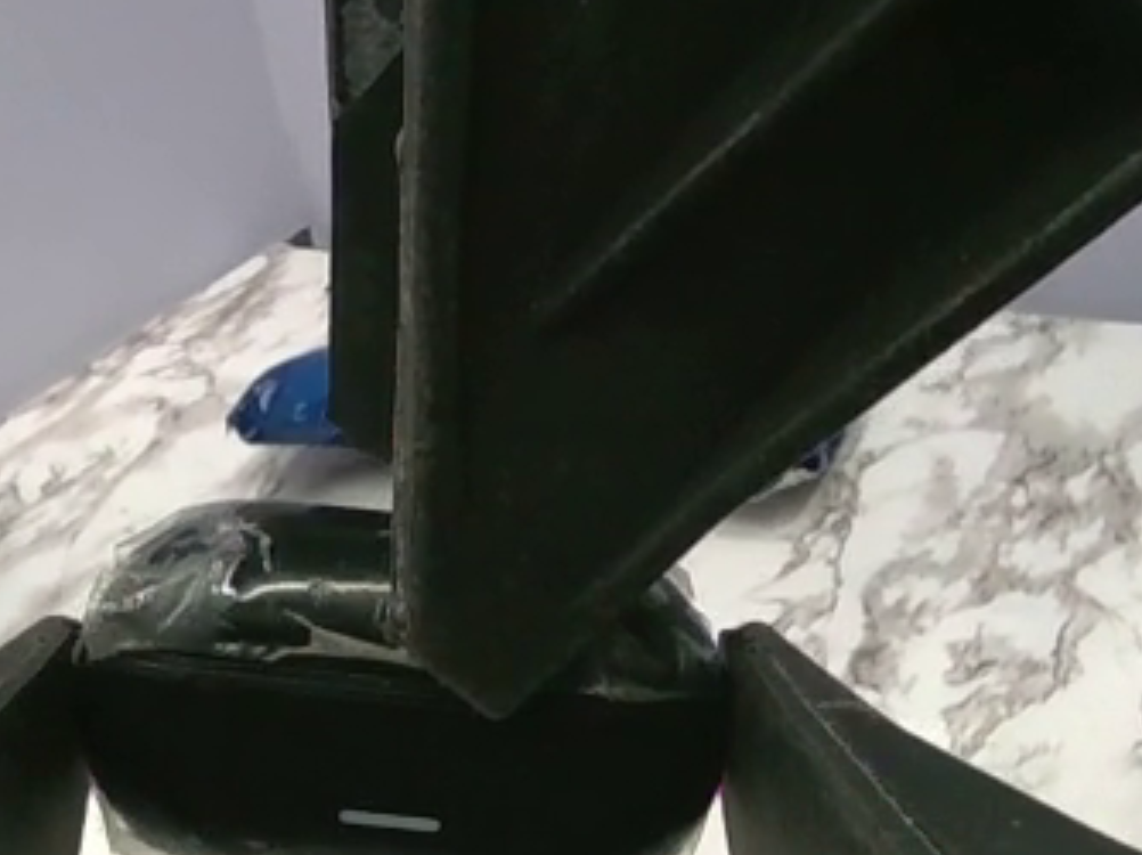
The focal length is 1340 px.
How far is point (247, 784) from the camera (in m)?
0.131
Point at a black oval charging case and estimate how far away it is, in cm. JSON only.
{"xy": [271, 740], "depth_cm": 12.9}
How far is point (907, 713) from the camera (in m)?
0.469
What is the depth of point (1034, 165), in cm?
10.7
